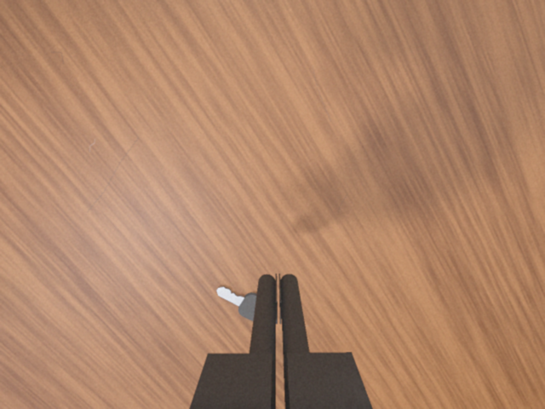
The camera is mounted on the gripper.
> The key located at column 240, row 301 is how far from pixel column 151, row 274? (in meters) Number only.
0.069
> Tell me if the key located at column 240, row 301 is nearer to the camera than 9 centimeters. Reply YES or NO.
NO.
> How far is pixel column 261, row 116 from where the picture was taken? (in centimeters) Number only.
17.0
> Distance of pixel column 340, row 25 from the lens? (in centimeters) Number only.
16.3
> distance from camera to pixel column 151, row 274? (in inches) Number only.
7.3
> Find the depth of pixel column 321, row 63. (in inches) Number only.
6.5
